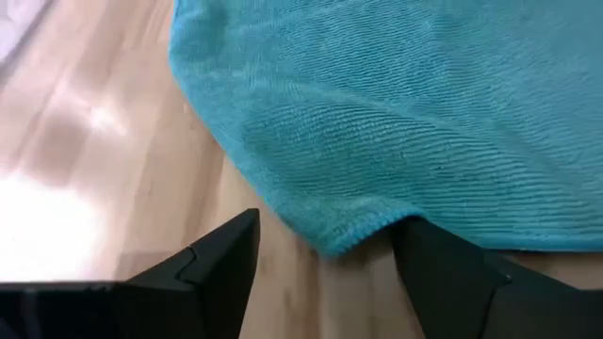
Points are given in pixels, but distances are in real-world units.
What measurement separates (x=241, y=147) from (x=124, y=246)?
6.4 centimetres

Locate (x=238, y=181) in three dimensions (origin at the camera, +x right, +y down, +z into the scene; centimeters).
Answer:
(-2.7, 0.4, 12.7)

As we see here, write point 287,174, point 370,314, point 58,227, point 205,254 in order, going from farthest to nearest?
point 58,227, point 287,174, point 370,314, point 205,254

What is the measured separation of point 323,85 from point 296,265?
7.6 cm

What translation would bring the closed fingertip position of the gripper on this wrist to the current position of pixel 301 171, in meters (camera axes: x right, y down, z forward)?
(-0.011, -0.019, 0.005)

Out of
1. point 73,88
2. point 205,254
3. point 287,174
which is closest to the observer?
point 205,254

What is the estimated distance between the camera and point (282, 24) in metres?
0.154

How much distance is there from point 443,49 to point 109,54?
0.194 metres

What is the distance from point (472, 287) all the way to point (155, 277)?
0.213 ft

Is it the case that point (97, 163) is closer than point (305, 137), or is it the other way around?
point (305, 137)

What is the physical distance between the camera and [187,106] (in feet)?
0.503

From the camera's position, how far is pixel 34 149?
16.8 cm

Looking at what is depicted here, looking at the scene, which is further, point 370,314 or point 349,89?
point 349,89

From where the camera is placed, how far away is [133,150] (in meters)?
0.150

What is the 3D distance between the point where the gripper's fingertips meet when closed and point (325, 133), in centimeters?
3.4

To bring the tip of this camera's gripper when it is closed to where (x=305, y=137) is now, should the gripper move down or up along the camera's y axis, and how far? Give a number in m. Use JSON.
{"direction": "up", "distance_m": 0.032}

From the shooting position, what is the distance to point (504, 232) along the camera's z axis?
0.308ft

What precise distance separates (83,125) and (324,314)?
16.3 cm

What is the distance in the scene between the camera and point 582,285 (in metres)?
0.087

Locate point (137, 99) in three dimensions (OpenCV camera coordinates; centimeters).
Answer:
(-9.1, -4.0, 16.6)

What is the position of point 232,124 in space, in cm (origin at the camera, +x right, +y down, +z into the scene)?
(-3.0, -2.0, 12.8)

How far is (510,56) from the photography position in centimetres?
12.1

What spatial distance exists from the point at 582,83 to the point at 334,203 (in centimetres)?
9.9

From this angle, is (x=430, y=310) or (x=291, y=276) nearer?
(x=430, y=310)

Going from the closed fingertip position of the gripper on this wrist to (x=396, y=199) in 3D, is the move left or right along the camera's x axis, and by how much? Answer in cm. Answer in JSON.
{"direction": "right", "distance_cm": 2.2}

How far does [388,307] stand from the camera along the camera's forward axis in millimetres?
94

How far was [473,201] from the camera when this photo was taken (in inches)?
3.86
